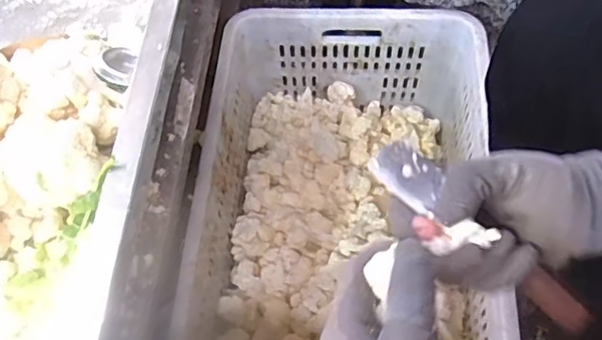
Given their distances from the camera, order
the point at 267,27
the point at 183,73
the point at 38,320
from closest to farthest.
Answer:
1. the point at 38,320
2. the point at 183,73
3. the point at 267,27

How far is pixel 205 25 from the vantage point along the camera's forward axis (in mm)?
672

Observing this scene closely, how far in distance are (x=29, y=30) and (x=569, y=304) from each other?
64.5cm

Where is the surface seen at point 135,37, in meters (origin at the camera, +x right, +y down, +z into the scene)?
(-0.188, -0.149, 0.641)

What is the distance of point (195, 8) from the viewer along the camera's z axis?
65.9cm

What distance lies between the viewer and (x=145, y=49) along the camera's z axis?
56.3 centimetres

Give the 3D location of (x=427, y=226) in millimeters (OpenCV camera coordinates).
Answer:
(74, 33, 332)

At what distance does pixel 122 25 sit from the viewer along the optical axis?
0.663m

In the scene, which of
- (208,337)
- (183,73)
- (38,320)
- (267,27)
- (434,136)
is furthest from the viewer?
(434,136)

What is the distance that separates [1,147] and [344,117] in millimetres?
513

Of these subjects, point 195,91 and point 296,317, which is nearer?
point 195,91

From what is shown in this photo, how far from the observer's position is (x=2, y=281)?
1.663ft

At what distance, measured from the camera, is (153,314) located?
50.6 cm

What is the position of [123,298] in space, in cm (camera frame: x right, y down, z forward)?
(-15.4, 11.2, 48.3)

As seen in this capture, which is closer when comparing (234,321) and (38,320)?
(38,320)

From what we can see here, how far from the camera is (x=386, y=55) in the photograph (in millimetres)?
850

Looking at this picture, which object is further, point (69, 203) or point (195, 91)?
point (195, 91)

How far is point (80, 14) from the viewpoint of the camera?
68.6 cm

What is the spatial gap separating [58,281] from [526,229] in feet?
1.282

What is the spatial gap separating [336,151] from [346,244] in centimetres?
16.2

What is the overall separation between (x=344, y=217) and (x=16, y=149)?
17.19 inches

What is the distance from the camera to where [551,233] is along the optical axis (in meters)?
0.338

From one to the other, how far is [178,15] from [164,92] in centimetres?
9.4
